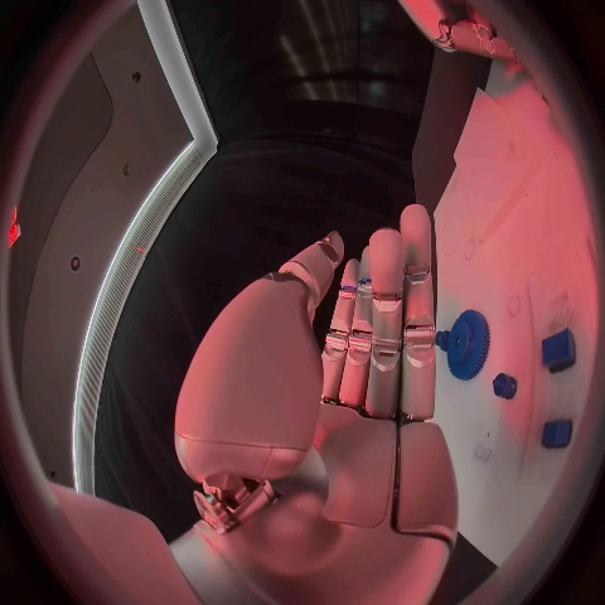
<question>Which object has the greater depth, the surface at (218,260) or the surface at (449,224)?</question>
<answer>The surface at (218,260).</answer>
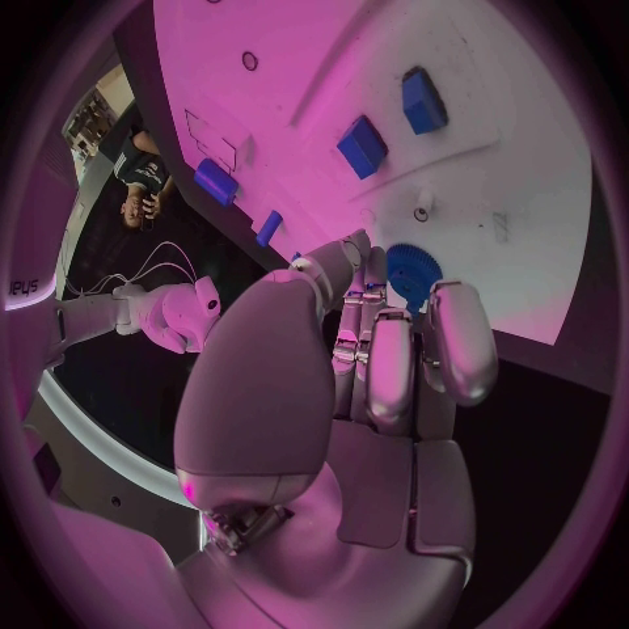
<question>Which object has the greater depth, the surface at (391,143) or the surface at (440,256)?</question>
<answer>The surface at (440,256).</answer>
